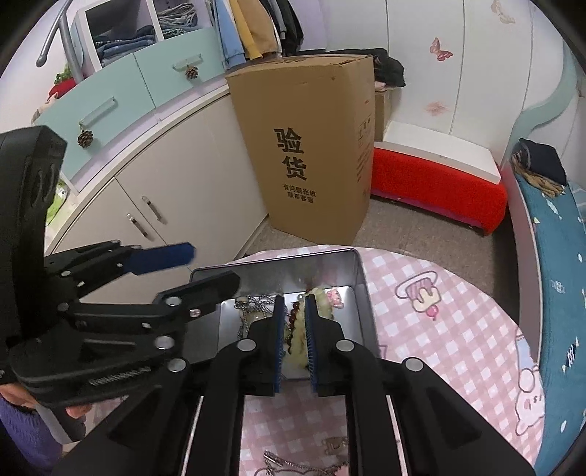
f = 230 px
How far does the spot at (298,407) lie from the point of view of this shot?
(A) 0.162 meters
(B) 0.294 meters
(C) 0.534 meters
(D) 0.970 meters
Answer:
(A) 0.162 meters
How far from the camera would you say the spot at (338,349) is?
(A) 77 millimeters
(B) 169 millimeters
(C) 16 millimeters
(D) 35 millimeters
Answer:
(A) 77 millimeters
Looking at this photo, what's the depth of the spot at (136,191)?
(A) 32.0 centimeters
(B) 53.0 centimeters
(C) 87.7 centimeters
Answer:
(B) 53.0 centimeters
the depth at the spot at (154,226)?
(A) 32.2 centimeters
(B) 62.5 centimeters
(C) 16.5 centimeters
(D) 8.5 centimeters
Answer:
(B) 62.5 centimeters
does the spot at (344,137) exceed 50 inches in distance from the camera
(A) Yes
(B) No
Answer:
(B) No
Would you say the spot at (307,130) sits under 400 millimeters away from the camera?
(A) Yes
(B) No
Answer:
(B) No
